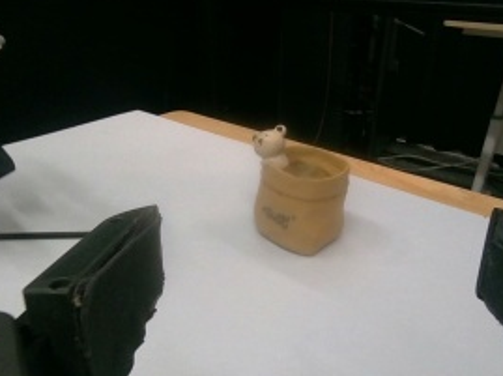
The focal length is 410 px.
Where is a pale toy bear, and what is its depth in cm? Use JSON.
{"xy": [268, 141], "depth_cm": 34.2}
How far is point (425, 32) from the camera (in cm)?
200.1
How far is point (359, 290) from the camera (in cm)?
32.6
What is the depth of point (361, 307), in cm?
31.0
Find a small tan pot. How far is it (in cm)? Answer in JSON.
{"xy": [298, 210], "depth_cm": 34.2}
